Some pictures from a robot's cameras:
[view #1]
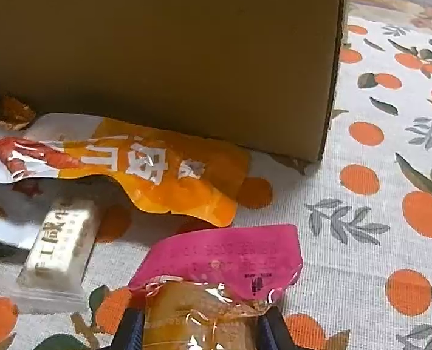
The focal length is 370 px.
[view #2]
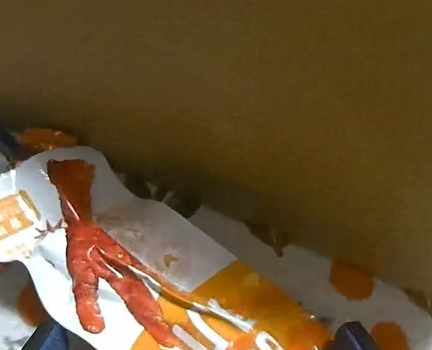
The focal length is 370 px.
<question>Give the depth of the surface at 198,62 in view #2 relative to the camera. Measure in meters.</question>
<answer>Roughly 0.109 m.</answer>
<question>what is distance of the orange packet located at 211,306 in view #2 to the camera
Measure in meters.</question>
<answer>0.109 m or so.</answer>
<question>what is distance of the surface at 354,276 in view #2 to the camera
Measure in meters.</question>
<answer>Estimated at 0.143 m.</answer>
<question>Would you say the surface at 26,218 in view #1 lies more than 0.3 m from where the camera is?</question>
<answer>no</answer>
